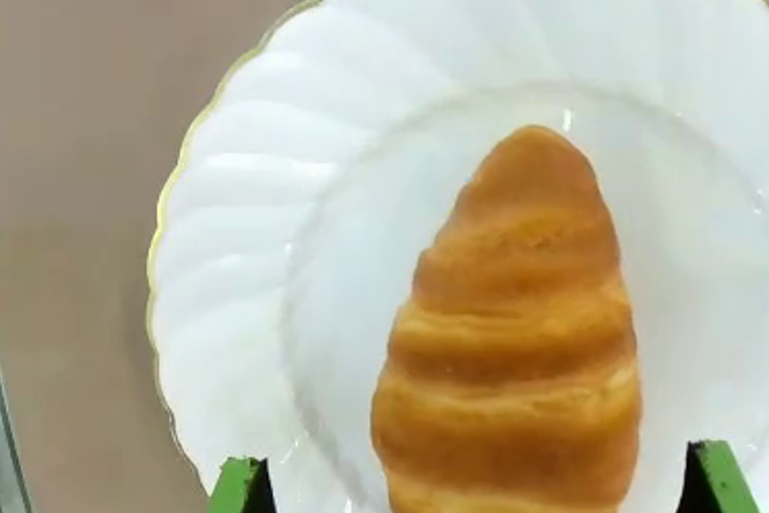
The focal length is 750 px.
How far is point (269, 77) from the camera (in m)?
0.18
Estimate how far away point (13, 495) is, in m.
0.43
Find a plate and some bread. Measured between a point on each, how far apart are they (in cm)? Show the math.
Plate: pixel (271, 164), depth ≈ 19.3 cm
Bread: pixel (511, 375), depth ≈ 16.4 cm
Offset across the image ≈ 7.9 cm
Depth offset = 19.3 - 16.4 = 2.9 cm
Total distance = sqrt(offset across the image^2 + depth offset^2) = sqrt(7.9^2 + 2.9^2) = 8.4 cm
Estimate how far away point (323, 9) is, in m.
0.18
